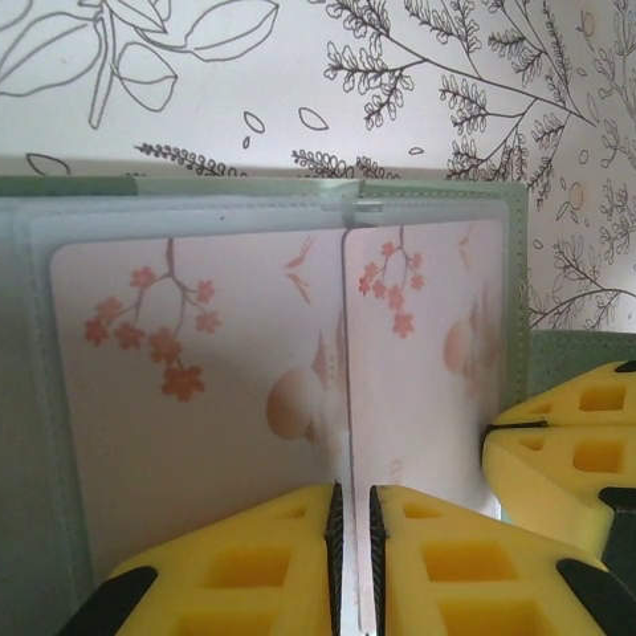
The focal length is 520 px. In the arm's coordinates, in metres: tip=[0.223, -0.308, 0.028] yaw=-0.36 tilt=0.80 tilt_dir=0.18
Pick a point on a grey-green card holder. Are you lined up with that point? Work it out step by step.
Grey-green card holder: at (516, 265)
Spot straight below the gripper: (333, 496)
Offset right in the image ≈ 0.070 m
Offset up in the image ≈ 0.044 m
Image right, in the arm's axes = (cos(yaw), sin(yaw)) = (cos(-0.36), sin(-0.36)) = (0.936, -0.352)
Image up, in the arm's axes = (-sin(yaw), cos(yaw)) = (0.352, 0.936)
Move = offset right · image right + offset up · image up = 0.070 · (0.936, -0.352) + 0.044 · (0.352, 0.936) = (0.081, 0.017) m
Goal = tip + move = (0.223, -0.308) + (0.081, 0.017) = (0.304, -0.291) m
Length of the move = √(0.081² + 0.017²) = 0.083 m
Lined up (within 0.02 m)? 0.083 ≥ 0.02, so no
